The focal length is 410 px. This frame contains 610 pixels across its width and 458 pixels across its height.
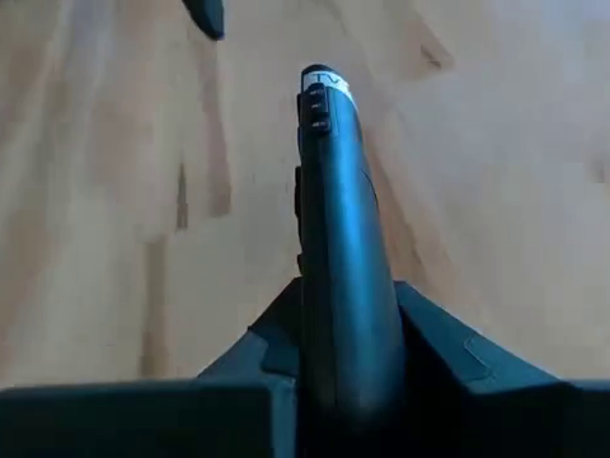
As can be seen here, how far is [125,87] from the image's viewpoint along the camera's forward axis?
0.986ft

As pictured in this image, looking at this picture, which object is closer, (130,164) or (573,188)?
(573,188)

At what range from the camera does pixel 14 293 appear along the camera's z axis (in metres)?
0.212

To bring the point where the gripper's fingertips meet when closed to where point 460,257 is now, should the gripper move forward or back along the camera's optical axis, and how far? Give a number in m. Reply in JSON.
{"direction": "forward", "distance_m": 0.051}

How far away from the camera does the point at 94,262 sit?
0.688 ft

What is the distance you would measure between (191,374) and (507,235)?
0.136m

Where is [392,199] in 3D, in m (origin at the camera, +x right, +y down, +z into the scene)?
(0.039, -0.013, 0.184)

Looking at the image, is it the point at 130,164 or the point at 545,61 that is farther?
the point at 130,164

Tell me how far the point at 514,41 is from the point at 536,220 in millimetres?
119

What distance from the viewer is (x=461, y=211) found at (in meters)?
0.171

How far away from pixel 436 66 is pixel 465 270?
12.7 cm

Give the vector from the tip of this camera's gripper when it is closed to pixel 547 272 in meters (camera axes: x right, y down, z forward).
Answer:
(0.074, -0.003, 0.038)

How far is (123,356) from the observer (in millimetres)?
175

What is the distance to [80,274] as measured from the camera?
20.8cm

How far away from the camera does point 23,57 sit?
37.3 cm

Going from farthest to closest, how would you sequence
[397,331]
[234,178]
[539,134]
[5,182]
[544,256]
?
[5,182]
[234,178]
[539,134]
[544,256]
[397,331]

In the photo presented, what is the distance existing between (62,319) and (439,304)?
169 mm

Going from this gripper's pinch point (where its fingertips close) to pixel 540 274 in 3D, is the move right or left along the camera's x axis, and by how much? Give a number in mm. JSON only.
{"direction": "right", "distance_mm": 72}

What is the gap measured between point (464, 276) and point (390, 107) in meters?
0.105

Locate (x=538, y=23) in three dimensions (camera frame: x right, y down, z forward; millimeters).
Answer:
(131, -115, 225)

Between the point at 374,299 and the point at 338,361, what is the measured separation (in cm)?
1.4

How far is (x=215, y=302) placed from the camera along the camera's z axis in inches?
7.01

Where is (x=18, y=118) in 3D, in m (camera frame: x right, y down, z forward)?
(-0.215, -0.082, 0.314)

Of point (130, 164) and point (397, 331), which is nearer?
point (397, 331)

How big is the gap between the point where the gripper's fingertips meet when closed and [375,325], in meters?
0.039

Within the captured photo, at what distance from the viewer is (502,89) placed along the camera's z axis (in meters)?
0.204

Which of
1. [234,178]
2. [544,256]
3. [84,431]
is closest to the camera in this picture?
[84,431]
